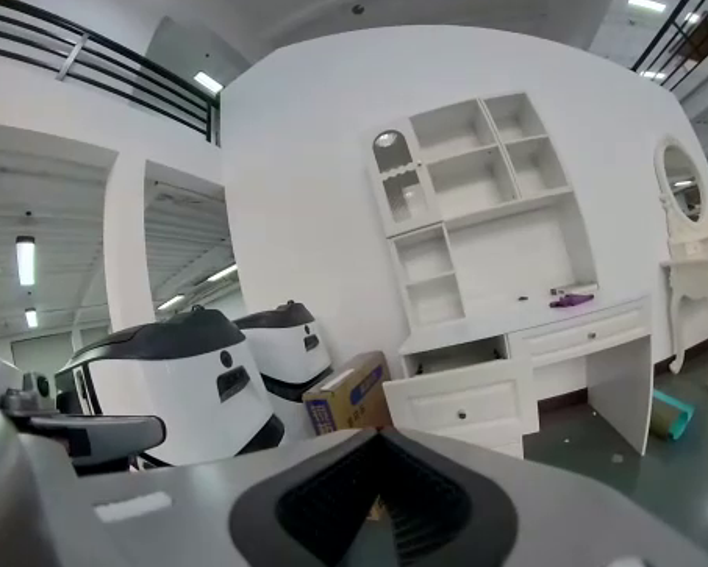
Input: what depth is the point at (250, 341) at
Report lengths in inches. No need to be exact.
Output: Estimated at 42in.
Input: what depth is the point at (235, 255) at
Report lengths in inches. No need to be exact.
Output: Estimated at 76in.
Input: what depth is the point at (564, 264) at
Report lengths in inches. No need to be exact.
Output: Estimated at 41in.
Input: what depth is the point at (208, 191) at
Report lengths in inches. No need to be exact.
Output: Estimated at 80in.
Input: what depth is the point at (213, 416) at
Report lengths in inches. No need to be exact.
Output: Estimated at 20in.
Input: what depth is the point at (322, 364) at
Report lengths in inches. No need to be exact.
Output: Estimated at 51in.
